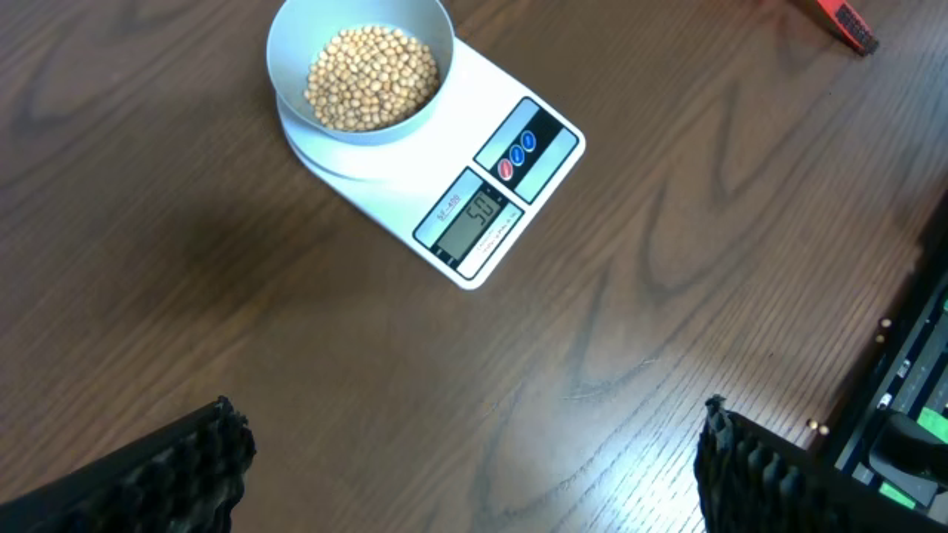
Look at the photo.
1. How far away along the pointing direction is the scale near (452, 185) from the gripper fingertips in m?
Close to 0.28 m.
2. Which way should the end effector shift to line up with the scale, left or right?
For the scale, it's left.
